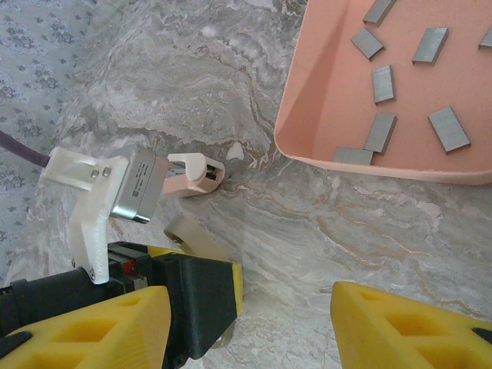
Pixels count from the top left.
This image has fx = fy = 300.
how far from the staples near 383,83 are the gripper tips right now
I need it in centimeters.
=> 17.7cm
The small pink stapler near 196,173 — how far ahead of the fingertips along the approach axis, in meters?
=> 0.176m
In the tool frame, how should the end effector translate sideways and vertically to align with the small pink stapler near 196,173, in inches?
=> left 1.8in, down 1.3in
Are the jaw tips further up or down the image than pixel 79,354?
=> up
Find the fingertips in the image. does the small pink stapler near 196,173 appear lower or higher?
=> higher
